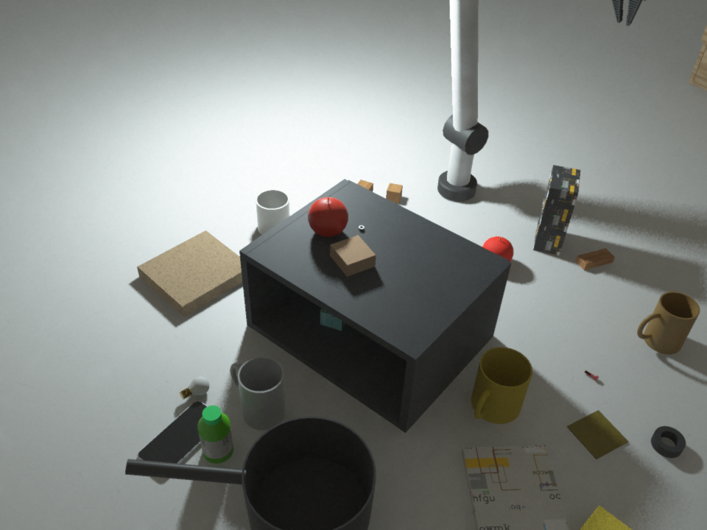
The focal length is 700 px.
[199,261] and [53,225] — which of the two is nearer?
[199,261]

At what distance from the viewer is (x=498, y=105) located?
2.108 meters

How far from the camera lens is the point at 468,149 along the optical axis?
1.644 meters

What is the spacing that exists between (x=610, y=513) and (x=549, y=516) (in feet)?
0.302

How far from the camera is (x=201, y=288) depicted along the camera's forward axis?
145.1cm

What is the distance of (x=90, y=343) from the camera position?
1.372 metres

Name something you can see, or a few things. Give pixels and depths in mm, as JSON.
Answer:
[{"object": "box", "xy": [193, 272], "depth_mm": 1486}, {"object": "bottle", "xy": [215, 435], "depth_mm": 1136}]

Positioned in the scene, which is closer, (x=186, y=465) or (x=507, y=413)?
(x=186, y=465)

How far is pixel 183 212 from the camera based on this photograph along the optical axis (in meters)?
1.683

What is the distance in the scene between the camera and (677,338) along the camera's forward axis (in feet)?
4.488

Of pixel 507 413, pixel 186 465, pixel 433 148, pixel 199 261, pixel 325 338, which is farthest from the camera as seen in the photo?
pixel 433 148

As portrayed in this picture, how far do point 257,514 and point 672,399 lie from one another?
0.806m

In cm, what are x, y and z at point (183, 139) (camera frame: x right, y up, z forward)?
(-46.4, 34.1, 191.7)

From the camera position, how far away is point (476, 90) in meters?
1.562

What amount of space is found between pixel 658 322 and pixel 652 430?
0.220 meters

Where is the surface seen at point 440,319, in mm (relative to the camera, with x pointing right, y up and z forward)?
(146, -90, 1176)

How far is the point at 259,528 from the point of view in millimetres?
1021

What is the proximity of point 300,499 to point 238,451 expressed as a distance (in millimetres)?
142
